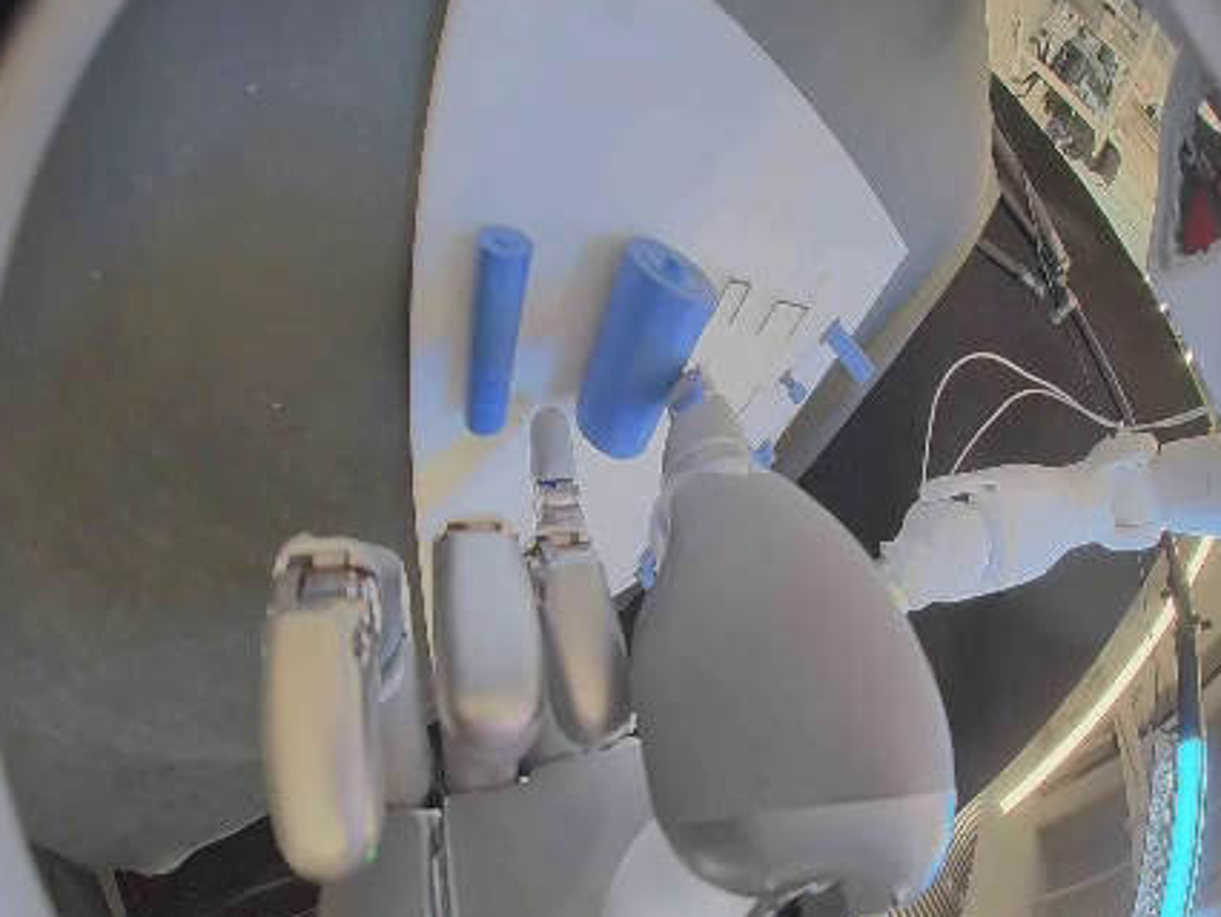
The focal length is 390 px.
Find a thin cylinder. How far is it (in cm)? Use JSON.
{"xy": [497, 328], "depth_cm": 9.1}
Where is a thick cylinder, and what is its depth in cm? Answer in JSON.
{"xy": [646, 345], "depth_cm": 11.5}
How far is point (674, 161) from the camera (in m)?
0.101
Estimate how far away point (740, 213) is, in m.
0.133
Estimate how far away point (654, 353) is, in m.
0.116
